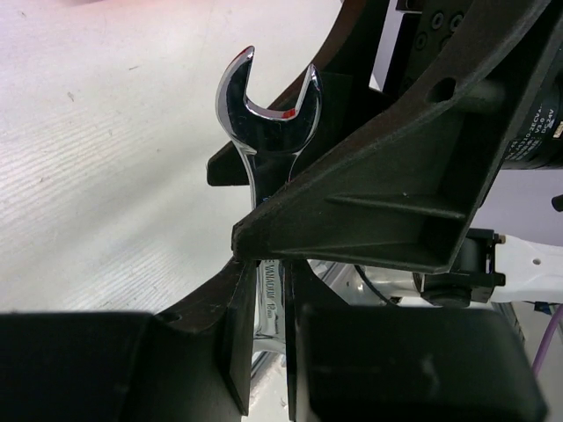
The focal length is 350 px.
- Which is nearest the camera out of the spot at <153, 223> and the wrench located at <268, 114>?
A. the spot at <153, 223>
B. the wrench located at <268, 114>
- B
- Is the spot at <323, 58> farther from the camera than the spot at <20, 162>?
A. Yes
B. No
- B
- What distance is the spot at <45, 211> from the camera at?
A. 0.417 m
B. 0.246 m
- B
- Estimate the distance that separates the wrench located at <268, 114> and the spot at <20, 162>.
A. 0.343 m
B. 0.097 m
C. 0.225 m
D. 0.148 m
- C
